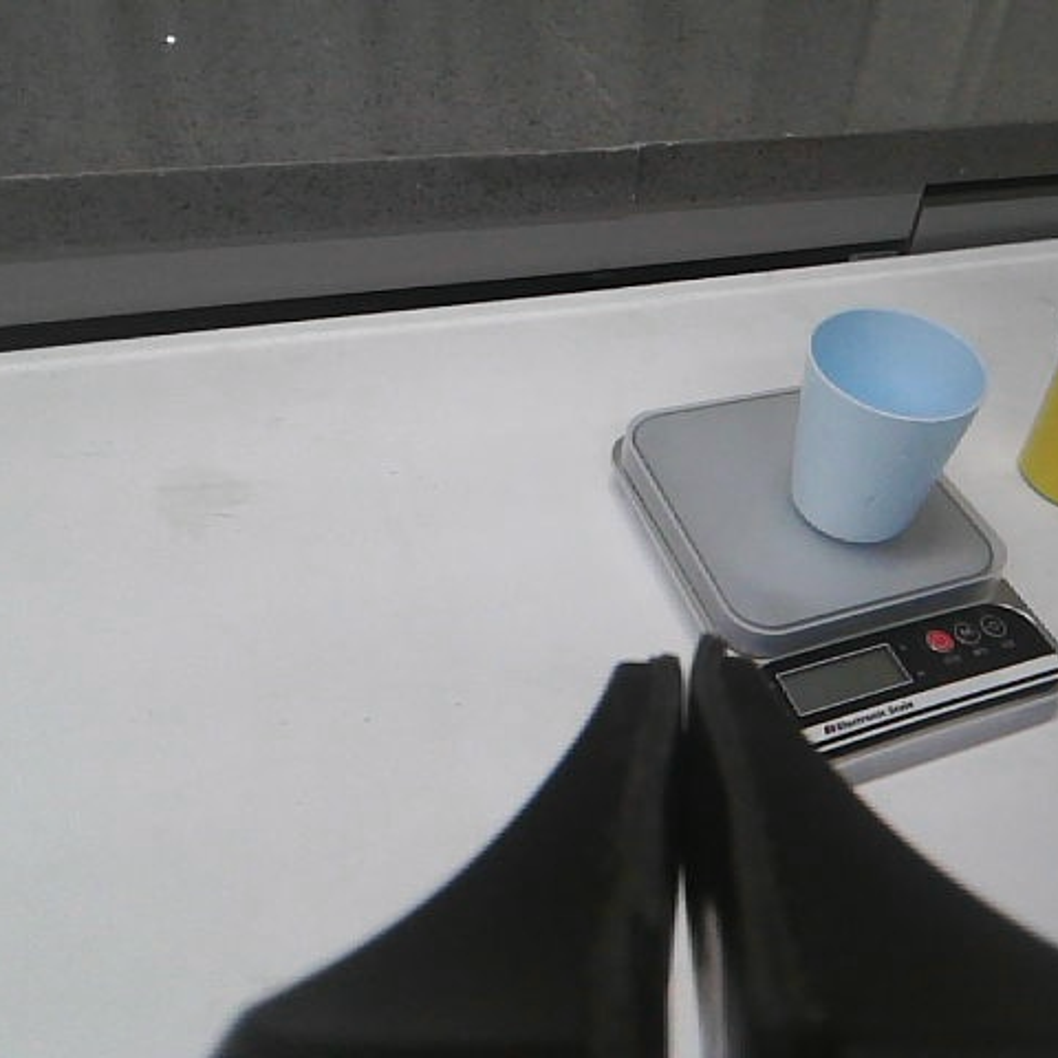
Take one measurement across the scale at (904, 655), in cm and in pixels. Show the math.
Actual size ~ 20.7 cm
Edges: (690, 406), (993, 735)
Size in the image = sqrt((993 - 690)**2 + (735 - 406)**2) = 447 px
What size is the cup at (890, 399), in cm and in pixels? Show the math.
Actual size ~ 10.0 cm
Edges: (862, 540), (908, 313)
Size in the image = sqrt((908 - 862)**2 + (540 - 313)**2) = 232 px
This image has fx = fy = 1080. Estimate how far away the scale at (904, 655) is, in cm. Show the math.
Distance from the camera = focal length * actual size / size in the image = 1080 * 20.7 / 447 = 50.0 cm
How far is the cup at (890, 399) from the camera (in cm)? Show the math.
Distance from the camera = focal length * actual size / size in the image = 1080 * 10.0 / 232 = 46.6 cm
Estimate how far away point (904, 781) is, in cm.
43.5
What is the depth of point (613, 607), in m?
0.484
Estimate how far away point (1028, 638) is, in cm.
47.4
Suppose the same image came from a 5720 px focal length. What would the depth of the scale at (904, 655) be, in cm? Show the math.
Distance from the camera = focal length * actual size / size in the image = 5720 * 20.7 / 447 = 264.9 cm
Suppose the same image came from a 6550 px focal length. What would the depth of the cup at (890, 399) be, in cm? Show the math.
Distance from the camera = focal length * actual size / size in the image = 6550 * 10.0 / 232 = 282.3 cm
